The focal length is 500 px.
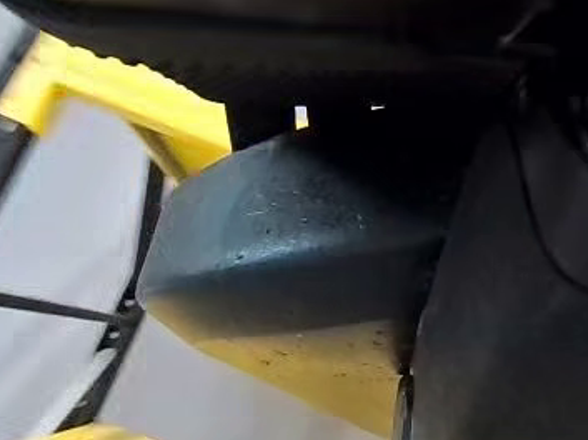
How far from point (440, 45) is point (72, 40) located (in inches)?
1.81

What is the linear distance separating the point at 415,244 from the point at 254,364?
48 millimetres

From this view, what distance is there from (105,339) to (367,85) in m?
0.772

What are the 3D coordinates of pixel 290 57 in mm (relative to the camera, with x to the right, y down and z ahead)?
(0, -20, 62)

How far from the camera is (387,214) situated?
0.079 m

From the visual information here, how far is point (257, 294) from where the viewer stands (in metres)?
0.090

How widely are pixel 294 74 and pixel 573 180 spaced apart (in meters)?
0.039

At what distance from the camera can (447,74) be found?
0.201 ft

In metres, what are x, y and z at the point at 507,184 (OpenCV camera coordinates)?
(0.027, -0.005, 0.061)

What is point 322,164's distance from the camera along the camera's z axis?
0.291 feet

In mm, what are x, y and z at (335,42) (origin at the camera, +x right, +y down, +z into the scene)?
(5, -21, 60)

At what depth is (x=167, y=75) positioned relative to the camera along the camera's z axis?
0.075 m

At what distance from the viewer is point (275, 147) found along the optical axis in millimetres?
97

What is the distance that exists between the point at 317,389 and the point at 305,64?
7.5 cm

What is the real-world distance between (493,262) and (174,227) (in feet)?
0.213

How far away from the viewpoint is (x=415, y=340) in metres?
0.088

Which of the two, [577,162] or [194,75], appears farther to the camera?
[194,75]

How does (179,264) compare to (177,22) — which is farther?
(179,264)

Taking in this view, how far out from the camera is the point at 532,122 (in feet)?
0.187

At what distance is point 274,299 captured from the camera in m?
0.090
